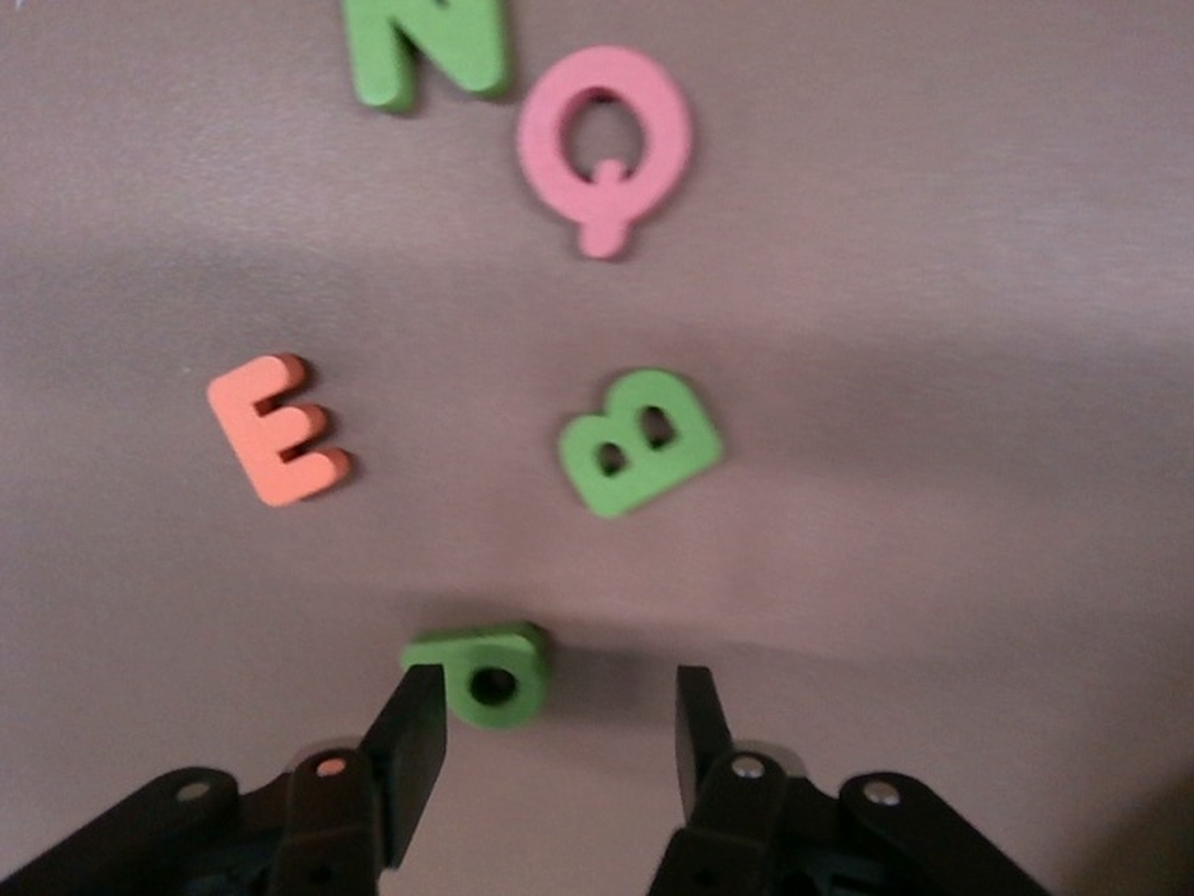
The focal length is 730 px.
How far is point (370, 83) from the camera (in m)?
0.14
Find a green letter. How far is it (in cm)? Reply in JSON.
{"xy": [458, 32], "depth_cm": 13.8}
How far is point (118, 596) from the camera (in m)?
0.18
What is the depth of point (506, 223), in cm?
15.3
